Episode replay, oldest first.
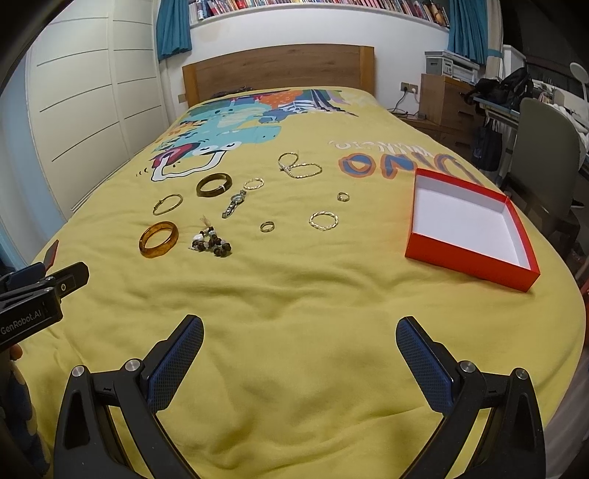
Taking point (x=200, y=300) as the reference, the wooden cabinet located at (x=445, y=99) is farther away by ninety centimetres.
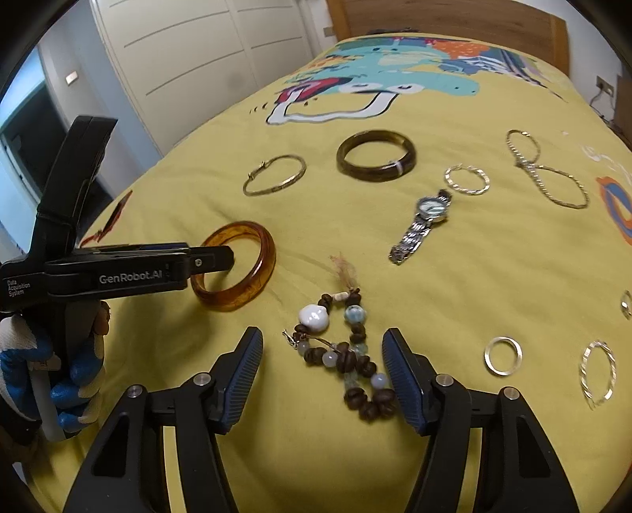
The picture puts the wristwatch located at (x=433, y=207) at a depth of fifteen centimetres.
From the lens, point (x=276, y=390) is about twelve centimetres away.
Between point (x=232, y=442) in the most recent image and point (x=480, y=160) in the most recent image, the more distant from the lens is point (x=480, y=160) in the most recent image.
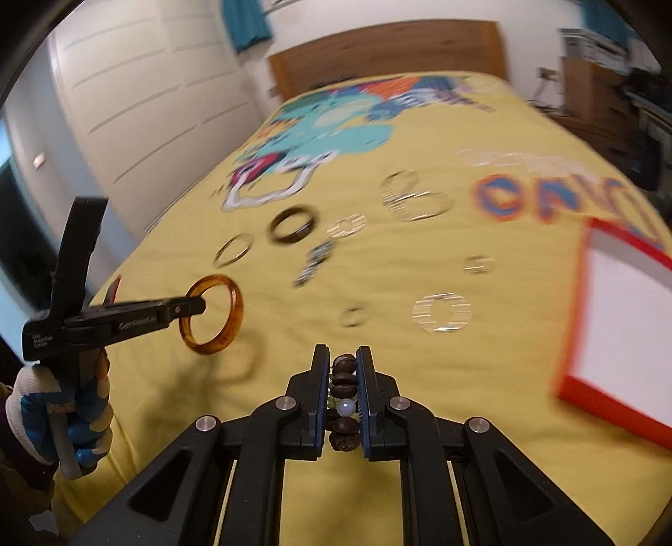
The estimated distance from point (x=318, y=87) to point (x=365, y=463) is one hundred ninety-three centimetres.
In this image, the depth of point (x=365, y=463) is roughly fifteen centimetres.
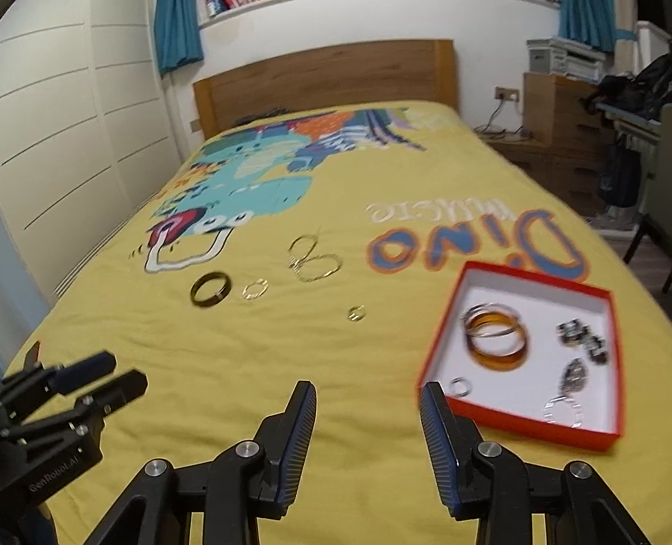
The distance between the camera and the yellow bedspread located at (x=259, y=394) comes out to thirty-one centimetres.
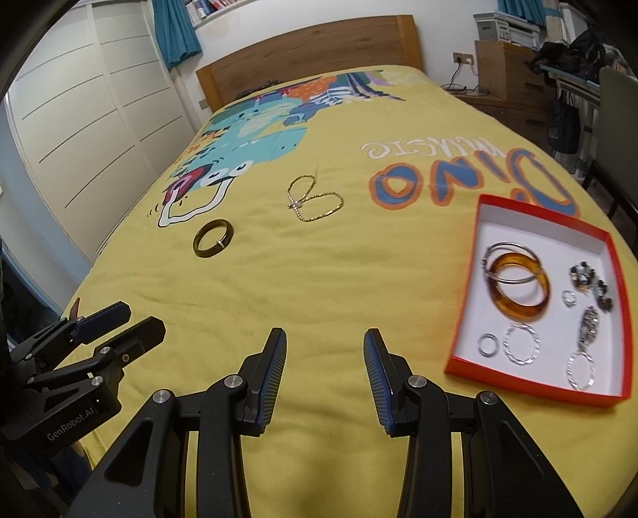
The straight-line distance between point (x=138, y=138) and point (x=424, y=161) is one hundred sixty-five centimetres.
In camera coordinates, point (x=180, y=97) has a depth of one hundred thirty-seven centimetres.
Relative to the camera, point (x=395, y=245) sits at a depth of twenty-six centimetres.
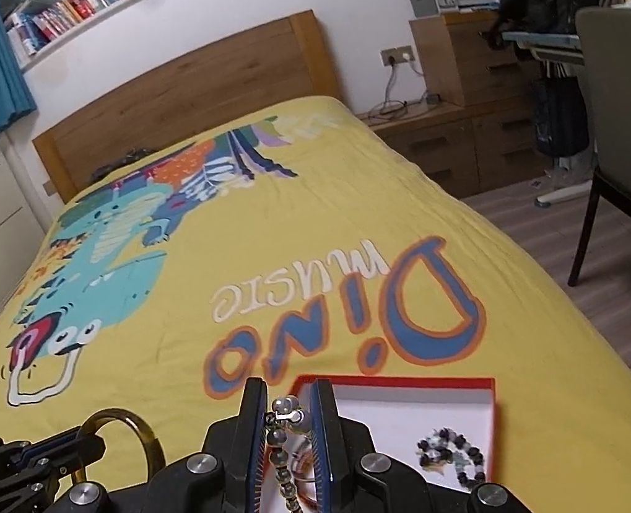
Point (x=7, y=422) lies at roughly fifty centimetres from the camera.
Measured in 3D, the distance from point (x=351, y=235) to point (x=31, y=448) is fifty-eight centimetres.
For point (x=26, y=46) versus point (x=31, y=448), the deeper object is point (x=26, y=46).
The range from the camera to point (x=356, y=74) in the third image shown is one hundred twenty-five centimetres.
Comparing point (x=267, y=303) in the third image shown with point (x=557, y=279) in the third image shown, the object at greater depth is point (x=267, y=303) in the third image shown.
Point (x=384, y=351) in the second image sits eleven centimetres from the camera.
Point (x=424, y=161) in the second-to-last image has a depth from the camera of thirty-six centimetres.
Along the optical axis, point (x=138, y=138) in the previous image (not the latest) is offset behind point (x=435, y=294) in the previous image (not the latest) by eighty-three centimetres.
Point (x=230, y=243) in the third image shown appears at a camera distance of forty centimetres.
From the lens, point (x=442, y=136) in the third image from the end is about one hundred twelve centimetres away.
